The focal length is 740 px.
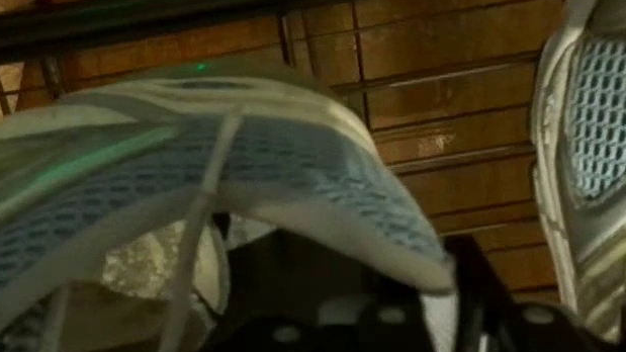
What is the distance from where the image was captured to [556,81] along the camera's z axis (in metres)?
0.238

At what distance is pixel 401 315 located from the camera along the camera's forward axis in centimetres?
12.7

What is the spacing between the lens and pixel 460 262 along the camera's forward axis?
0.153 meters

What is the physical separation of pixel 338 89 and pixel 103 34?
1.112ft

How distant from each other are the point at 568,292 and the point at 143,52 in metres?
0.404

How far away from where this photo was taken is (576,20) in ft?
0.764

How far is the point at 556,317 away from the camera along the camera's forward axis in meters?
0.129

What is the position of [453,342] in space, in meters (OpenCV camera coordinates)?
(0.029, 0.034, 0.152)

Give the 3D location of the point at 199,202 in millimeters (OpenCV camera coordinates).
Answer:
(-22, 5, 140)

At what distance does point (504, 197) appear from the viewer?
0.604 meters

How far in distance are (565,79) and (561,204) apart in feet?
0.136

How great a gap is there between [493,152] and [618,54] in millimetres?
377

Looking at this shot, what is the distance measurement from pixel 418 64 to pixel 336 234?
1.470 ft

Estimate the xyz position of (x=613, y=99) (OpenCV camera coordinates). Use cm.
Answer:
(8.7, -2.2, 22.1)

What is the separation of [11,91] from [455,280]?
0.500m

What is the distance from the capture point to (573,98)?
0.759ft

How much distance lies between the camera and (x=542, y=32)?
0.564 metres

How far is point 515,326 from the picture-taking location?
0.410 feet
